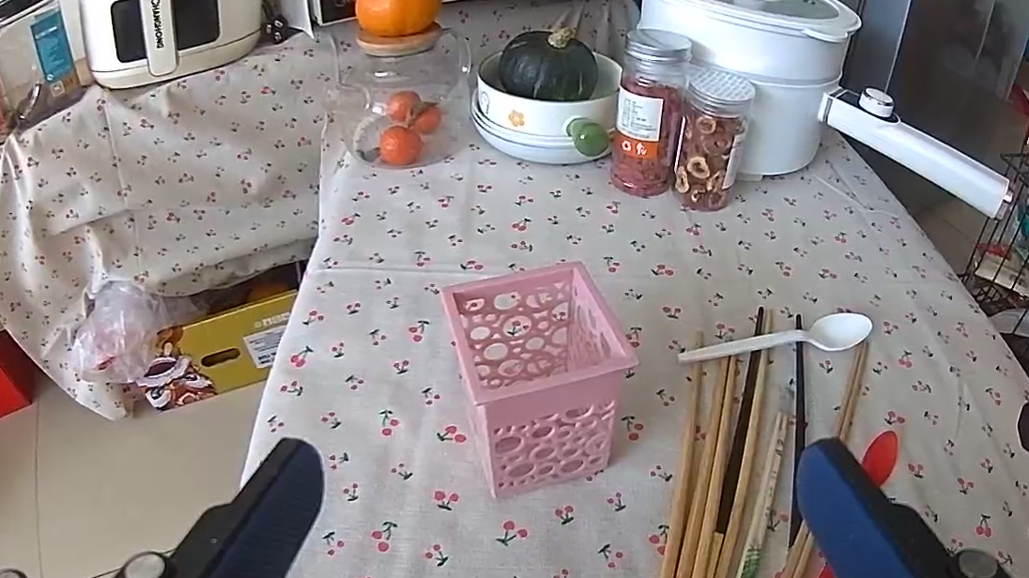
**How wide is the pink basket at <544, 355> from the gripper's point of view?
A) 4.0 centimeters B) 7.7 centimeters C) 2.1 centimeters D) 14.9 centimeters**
B

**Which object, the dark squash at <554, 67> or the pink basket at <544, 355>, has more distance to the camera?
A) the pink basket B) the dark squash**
B

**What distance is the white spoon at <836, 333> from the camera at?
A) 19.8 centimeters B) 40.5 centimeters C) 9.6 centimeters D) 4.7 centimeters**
B

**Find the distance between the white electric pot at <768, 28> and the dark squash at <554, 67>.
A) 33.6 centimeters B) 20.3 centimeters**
B

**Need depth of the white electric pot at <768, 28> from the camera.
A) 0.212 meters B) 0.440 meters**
B

